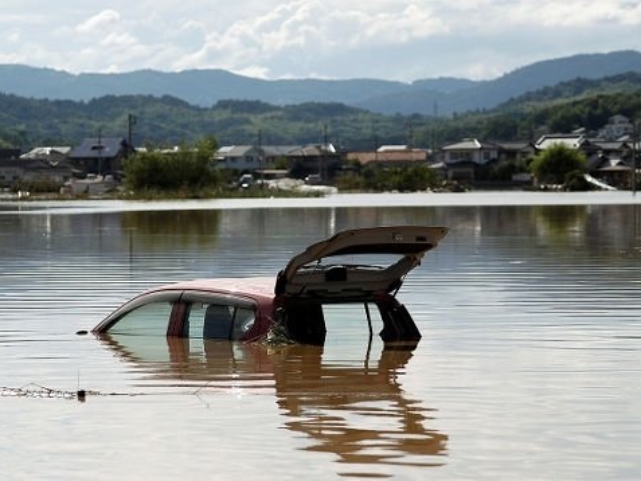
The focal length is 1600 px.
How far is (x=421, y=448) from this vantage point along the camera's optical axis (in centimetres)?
1267

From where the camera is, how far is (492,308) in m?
25.6

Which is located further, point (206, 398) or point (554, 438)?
point (206, 398)

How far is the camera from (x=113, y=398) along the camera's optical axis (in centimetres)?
1561

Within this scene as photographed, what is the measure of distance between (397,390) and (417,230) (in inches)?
126

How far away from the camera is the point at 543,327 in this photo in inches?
878

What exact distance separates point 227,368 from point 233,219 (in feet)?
196

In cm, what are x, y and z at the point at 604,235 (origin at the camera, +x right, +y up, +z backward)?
(950, 16, -5392)

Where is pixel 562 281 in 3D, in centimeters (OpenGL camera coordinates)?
(476, -81, -3168)

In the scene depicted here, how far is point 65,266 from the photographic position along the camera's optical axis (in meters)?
38.6

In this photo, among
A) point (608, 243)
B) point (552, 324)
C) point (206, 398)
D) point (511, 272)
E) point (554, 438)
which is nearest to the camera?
point (554, 438)

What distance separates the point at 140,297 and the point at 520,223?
4748cm

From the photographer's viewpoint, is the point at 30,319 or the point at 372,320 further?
the point at 30,319

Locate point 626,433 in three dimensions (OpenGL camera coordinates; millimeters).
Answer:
(2516, -1584, -13217)

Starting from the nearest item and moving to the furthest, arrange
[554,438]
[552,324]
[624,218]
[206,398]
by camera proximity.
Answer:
1. [554,438]
2. [206,398]
3. [552,324]
4. [624,218]

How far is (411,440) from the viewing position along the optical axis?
13035mm

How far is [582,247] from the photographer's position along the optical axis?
45.4 meters

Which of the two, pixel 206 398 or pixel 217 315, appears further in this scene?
pixel 217 315

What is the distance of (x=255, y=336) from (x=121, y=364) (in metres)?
1.55

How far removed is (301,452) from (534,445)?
1.84 meters

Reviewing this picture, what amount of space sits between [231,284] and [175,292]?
0.70m

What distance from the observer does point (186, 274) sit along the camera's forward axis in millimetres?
34431

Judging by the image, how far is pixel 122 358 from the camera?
18.7m
